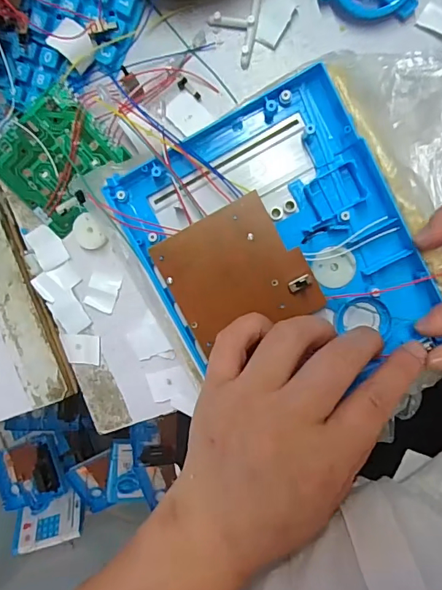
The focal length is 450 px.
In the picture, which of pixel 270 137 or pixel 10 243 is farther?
pixel 10 243

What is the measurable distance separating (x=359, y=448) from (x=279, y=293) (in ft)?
0.290

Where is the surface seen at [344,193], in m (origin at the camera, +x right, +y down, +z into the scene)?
(0.067, -0.055, 0.244)

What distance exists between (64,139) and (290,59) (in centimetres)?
14.8

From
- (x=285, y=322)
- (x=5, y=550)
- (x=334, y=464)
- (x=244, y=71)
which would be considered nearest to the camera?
(x=334, y=464)

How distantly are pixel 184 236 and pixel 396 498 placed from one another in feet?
0.579

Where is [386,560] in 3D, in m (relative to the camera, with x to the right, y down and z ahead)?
(0.076, 0.121, 0.205)

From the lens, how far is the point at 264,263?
0.807 ft

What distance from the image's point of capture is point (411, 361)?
220 mm

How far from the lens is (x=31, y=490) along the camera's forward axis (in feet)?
3.178

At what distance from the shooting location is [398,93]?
0.837 ft

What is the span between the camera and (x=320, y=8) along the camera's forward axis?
0.266 metres

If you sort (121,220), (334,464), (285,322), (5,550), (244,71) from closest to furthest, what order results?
(334,464) < (285,322) < (121,220) < (244,71) < (5,550)

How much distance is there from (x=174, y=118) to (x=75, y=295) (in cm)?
13.2

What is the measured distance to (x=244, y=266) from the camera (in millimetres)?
247

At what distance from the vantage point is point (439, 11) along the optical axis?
0.843 feet

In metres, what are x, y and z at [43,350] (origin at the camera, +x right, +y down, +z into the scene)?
(-0.117, 0.036, 0.294)

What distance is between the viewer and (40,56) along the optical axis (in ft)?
0.919

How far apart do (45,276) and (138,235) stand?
0.301 feet

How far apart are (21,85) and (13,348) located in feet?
0.555

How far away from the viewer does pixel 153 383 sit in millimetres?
304

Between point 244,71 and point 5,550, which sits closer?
point 244,71
